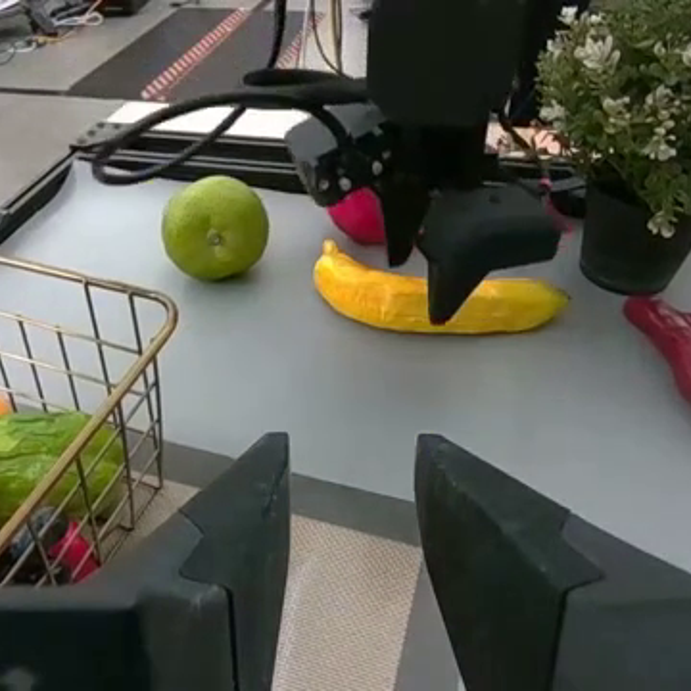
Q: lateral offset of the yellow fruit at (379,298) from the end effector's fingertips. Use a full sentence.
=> Compared with the fingertips, the yellow fruit at (379,298) sits off to the side by 4.3 centimeters to the right.
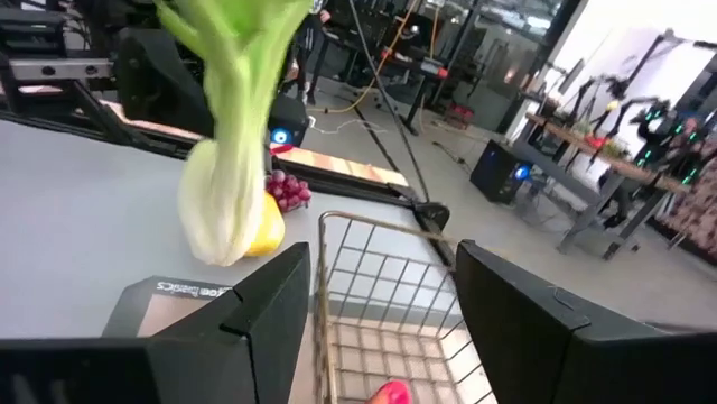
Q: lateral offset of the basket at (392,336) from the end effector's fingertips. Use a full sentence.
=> Compared with the fingertips, the basket at (392,336) sits off to the side by 3.0 centimeters to the right.
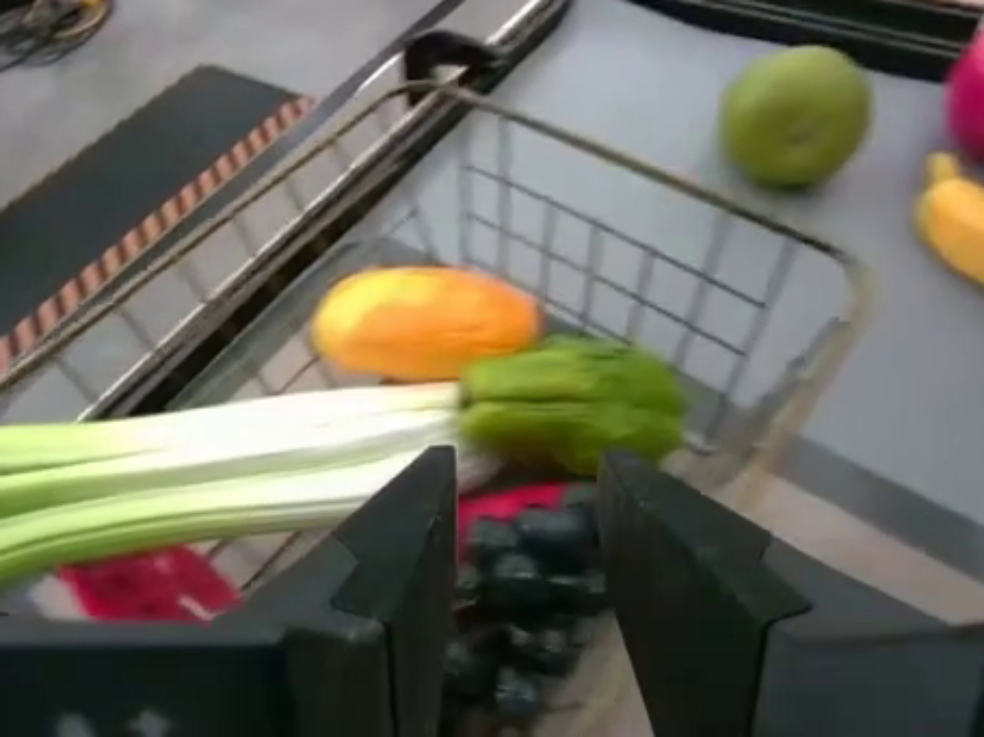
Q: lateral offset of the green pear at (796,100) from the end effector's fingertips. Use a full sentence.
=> Compared with the fingertips, the green pear at (796,100) sits off to the side by 16.9 centimeters to the right.
